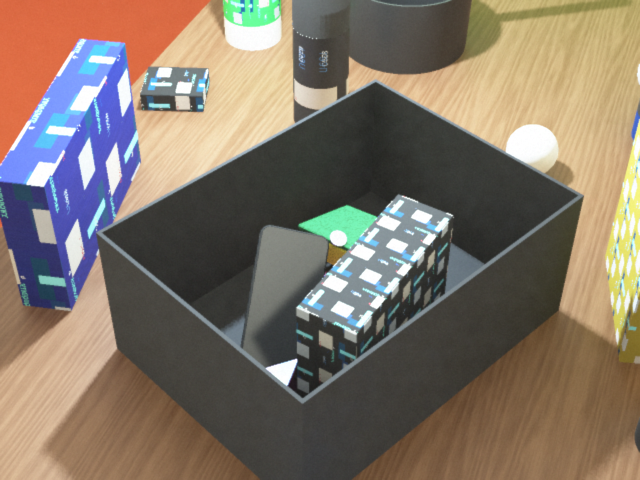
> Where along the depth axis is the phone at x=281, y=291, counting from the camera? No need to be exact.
Its depth is about 1105 mm.
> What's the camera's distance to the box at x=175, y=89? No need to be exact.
The depth is 1490 mm.
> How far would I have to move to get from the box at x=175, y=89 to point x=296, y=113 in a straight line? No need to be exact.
I'd say 178 mm.
